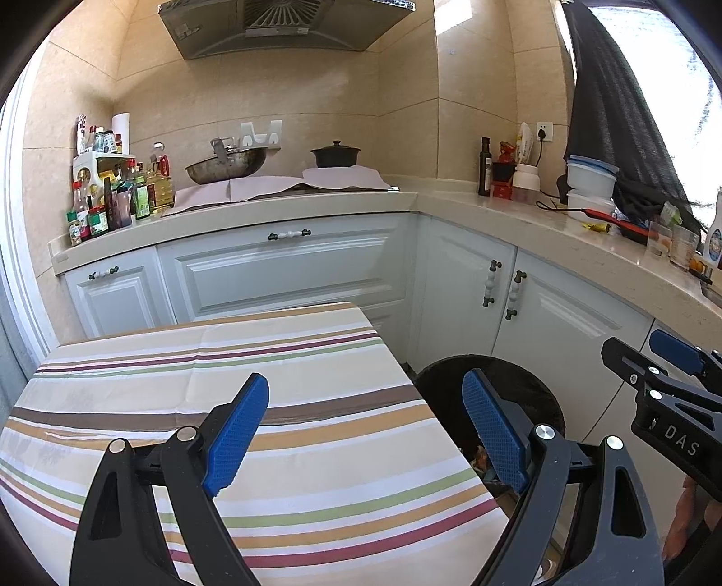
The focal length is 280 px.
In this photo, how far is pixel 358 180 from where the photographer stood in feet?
2.693

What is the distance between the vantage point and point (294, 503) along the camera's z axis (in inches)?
7.63

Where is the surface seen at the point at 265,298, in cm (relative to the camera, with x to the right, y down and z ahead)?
(-29.9, -1.4, 79.6)

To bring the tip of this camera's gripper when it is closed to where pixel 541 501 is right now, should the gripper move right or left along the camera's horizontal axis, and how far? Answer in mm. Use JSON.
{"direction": "right", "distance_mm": 43}

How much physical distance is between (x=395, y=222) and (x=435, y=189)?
235mm

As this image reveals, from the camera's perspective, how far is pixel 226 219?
0.639m

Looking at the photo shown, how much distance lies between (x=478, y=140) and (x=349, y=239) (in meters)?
0.662

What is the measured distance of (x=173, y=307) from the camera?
68.9 cm

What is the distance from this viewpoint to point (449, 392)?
500 mm

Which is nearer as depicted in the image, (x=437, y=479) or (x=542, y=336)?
(x=437, y=479)

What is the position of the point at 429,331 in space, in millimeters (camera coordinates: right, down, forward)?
(223, 100, 943)

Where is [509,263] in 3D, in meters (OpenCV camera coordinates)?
(0.326, -0.090, 0.562)

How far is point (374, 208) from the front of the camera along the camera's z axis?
0.786 m

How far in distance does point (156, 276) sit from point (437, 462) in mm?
801

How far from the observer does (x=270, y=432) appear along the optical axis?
265 mm

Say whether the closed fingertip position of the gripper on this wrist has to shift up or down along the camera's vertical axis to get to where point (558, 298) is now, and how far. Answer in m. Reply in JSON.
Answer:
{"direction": "up", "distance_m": 0.044}

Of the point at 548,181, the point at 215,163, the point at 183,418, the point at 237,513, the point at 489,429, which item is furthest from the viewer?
the point at 548,181

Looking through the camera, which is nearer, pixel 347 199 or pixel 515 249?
pixel 515 249

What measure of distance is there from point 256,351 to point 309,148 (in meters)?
1.086

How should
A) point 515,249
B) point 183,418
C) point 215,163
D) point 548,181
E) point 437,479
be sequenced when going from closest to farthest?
1. point 437,479
2. point 183,418
3. point 515,249
4. point 215,163
5. point 548,181

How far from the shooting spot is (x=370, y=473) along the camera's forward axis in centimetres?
22.8

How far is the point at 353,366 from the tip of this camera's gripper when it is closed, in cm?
24.8

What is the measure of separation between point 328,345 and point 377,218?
52.5cm

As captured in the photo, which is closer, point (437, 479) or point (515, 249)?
point (437, 479)

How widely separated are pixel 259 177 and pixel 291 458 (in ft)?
2.598

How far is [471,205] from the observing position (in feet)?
1.994

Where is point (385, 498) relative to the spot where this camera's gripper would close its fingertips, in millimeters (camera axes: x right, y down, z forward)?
(18, 140, 72)
